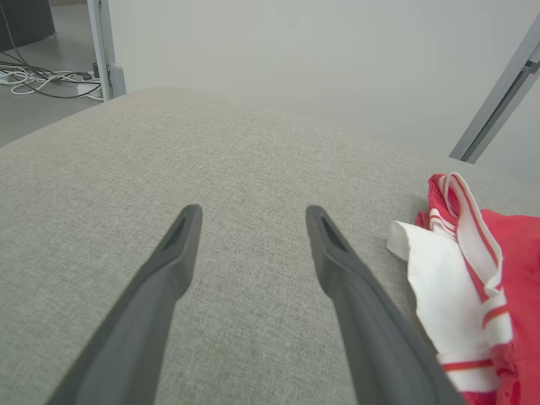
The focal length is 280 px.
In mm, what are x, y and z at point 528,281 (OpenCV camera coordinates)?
(169, 52, 178)

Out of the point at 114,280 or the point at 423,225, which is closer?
the point at 114,280

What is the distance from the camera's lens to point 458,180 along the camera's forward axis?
9.03 inches

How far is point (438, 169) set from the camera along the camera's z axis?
352 mm

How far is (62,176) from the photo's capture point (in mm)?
234

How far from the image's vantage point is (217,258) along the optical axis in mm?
191

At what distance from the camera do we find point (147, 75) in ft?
2.762

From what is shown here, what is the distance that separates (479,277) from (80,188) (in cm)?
30.1

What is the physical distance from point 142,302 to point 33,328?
136mm

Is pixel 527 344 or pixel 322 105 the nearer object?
pixel 527 344

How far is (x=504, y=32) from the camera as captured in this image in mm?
512

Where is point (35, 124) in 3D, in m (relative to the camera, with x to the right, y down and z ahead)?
(-0.978, -0.328, 1.087)

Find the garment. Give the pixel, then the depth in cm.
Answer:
(539,292), 17.1 cm

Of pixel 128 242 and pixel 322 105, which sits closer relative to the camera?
pixel 128 242

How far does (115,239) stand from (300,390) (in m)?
0.151

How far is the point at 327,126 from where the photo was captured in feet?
1.372

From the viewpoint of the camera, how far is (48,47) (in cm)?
162.8

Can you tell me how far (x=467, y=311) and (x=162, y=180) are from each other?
9.49 inches
